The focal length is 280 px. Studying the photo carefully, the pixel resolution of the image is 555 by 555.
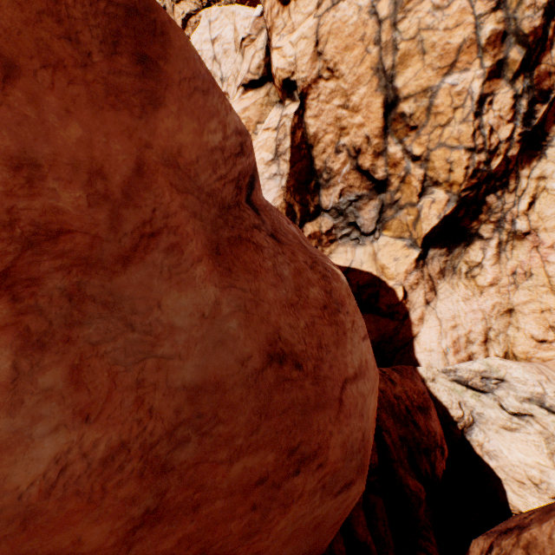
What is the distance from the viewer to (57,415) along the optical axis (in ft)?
4.63

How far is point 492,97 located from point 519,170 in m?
4.18

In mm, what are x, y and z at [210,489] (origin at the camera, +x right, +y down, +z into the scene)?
(-523, 1649, 2158)

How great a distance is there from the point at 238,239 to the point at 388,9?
18.6m

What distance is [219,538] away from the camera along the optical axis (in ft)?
7.32

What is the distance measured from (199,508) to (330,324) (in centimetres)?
242

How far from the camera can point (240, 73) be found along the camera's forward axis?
76.4ft

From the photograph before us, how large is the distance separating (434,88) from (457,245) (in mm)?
8815

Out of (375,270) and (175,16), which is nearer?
(375,270)

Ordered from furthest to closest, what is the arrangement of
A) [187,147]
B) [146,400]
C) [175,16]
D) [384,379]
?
[175,16]
[384,379]
[187,147]
[146,400]

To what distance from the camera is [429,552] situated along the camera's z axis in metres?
11.0

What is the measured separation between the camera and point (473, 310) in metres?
15.9

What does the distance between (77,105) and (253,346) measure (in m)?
2.04

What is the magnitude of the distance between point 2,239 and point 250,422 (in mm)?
2028

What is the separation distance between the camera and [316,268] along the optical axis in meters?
4.38

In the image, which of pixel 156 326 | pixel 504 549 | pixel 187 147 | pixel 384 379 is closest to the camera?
pixel 156 326

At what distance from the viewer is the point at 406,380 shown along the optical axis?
40.6ft

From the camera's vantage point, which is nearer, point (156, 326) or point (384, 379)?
point (156, 326)

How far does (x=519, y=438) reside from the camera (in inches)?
484

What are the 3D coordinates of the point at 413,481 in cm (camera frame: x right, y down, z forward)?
(488, 734, 998)

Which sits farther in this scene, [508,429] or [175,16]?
[175,16]

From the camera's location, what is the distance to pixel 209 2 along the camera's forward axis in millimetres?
36094

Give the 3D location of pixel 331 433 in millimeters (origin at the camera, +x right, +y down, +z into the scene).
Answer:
(583, 1674, 2984)
